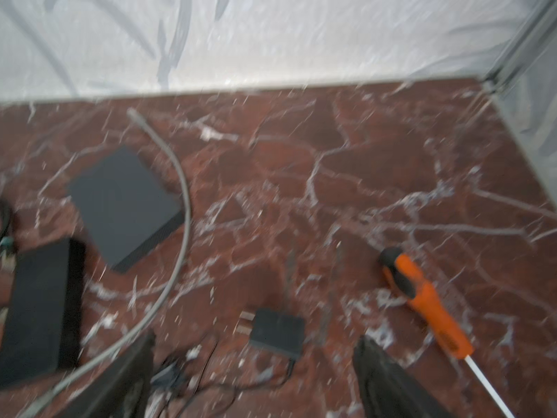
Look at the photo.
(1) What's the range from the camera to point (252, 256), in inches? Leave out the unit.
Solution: 10.9
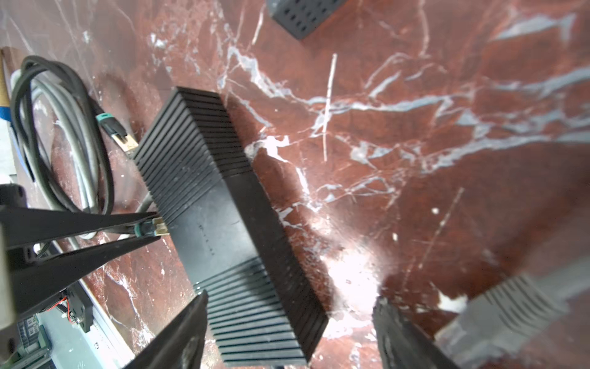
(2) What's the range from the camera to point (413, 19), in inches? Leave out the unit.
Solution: 3.0
